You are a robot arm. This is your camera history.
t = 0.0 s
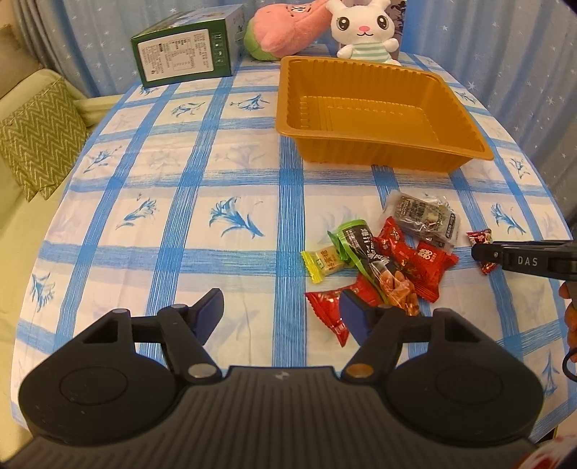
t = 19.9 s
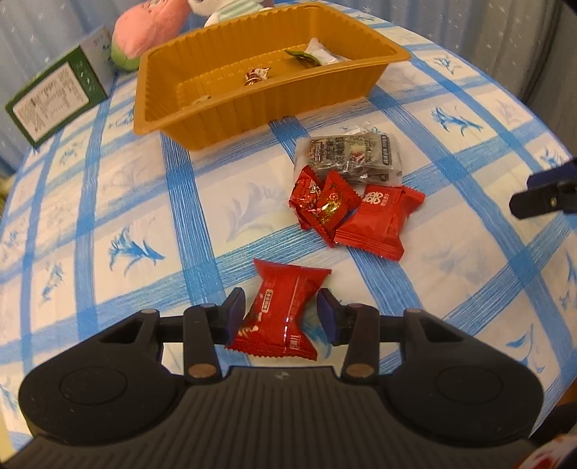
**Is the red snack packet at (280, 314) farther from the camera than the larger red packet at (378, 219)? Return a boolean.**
false

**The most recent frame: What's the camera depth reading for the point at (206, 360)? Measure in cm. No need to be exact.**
6cm

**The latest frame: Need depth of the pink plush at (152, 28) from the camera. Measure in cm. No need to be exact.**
35cm

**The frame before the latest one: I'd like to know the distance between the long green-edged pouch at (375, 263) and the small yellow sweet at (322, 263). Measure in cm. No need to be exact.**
5cm

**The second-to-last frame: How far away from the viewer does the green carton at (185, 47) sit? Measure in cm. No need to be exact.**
41cm

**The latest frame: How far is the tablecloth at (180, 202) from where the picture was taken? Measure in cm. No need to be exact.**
23cm

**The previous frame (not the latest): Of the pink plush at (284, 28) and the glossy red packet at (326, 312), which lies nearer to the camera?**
the glossy red packet

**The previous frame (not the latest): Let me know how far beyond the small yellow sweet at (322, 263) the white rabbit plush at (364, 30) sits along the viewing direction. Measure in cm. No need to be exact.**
14cm

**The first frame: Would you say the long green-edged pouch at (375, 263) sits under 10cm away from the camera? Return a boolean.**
false

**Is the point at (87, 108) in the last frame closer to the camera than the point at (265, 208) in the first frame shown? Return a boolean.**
false

